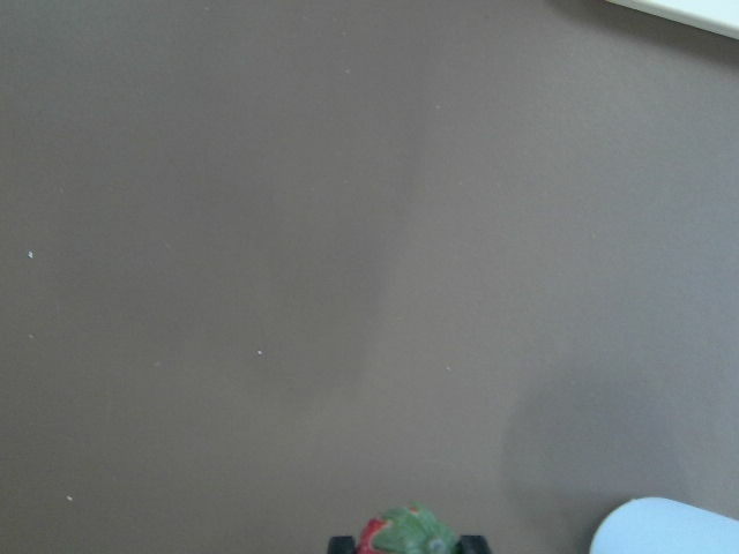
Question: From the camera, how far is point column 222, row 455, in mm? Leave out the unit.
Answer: 238

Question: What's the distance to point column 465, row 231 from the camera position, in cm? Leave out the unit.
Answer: 25.3

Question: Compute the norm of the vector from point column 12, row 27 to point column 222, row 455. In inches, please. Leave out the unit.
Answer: 8.6

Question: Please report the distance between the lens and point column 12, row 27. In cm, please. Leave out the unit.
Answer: 24.6

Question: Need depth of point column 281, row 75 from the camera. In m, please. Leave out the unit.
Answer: 0.252

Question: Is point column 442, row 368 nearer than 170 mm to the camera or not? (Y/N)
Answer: N

